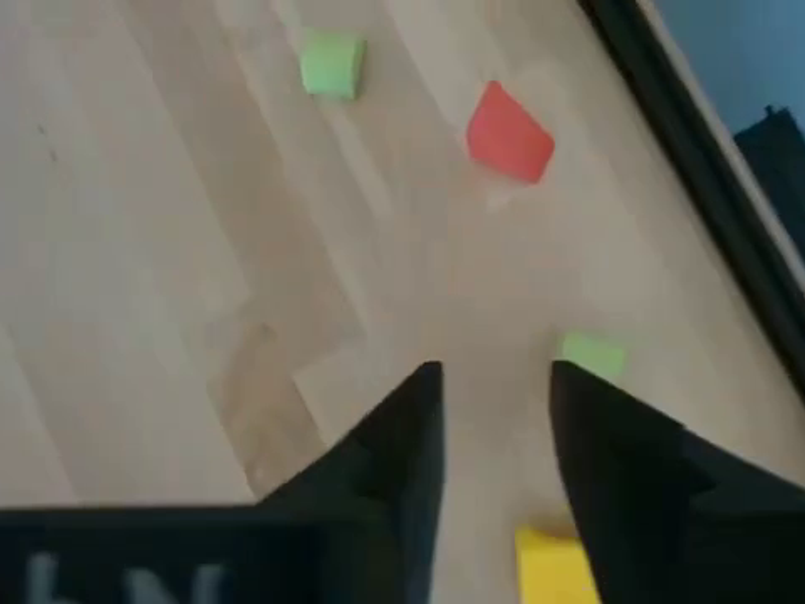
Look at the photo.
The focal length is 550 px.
What's the grasp width for the red block near (508,141)?

I'd say 5.0 cm.

The green block near (331,64) — depth?

Close to 30.7 cm.

How much distance separates the camera from the red block near (508,141)?

31.0 cm, roughly.

